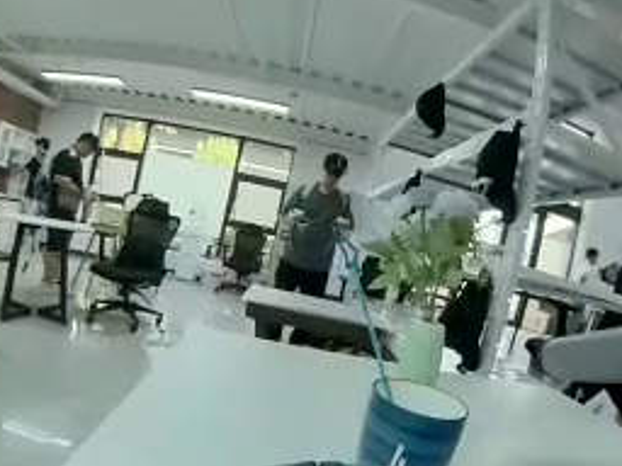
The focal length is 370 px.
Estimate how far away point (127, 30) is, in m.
3.697
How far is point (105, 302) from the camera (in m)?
3.228
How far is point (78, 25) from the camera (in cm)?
355.0
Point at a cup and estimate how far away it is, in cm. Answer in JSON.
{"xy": [411, 428], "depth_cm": 26.0}
